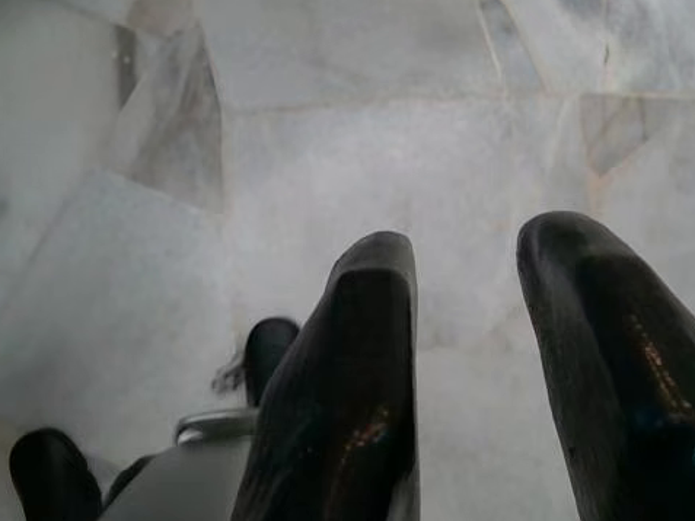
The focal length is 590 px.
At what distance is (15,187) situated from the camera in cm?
68.8

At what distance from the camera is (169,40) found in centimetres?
69.4

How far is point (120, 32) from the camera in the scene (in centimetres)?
70.2

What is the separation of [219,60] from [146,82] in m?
0.088

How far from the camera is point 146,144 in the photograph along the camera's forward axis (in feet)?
2.232

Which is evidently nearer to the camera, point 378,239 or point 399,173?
point 378,239

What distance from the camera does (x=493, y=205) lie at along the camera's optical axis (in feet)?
2.133

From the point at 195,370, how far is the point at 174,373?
0.077 ft

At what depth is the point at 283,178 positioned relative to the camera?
2.180ft

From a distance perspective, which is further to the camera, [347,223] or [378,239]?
[347,223]

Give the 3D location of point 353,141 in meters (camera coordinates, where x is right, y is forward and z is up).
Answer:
(0.007, 0.665, 0.135)

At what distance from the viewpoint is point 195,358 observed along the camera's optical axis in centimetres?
64.9

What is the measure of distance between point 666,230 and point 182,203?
1.787ft

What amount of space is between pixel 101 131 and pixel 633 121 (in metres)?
0.612

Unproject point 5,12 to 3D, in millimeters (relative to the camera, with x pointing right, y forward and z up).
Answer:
(-418, 736, 305)

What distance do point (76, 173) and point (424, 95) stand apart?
1.327ft

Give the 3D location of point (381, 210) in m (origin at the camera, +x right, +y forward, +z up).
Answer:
(0.038, 0.655, 0.057)

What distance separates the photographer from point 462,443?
631 millimetres

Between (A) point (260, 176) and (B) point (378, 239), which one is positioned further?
(A) point (260, 176)

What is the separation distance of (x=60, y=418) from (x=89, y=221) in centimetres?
21.2

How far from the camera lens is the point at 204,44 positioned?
0.689 m
